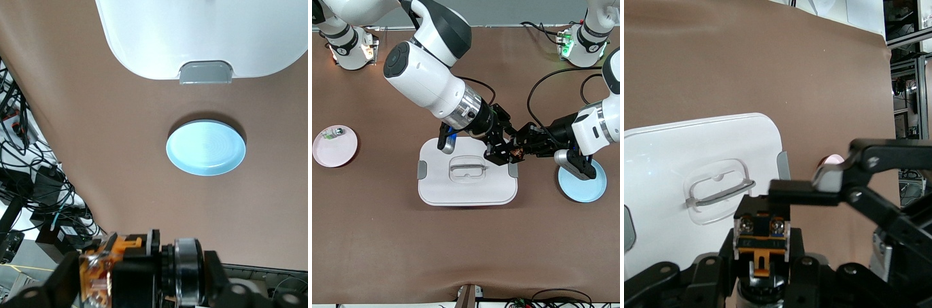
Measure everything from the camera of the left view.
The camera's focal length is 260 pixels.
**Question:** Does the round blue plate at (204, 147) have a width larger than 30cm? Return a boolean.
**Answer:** False

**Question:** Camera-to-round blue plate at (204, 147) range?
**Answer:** About 65cm.

